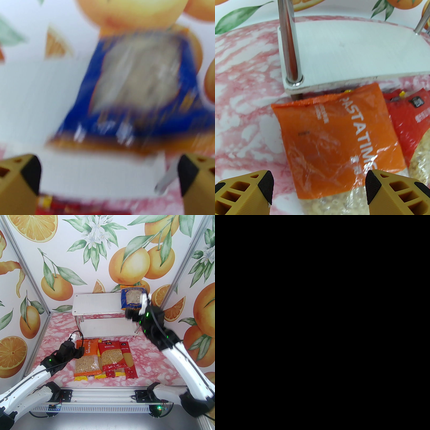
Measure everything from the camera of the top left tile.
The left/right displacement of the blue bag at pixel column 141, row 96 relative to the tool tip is 31 millimetres to the right.
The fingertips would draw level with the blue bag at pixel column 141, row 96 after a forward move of 96 millimetres.
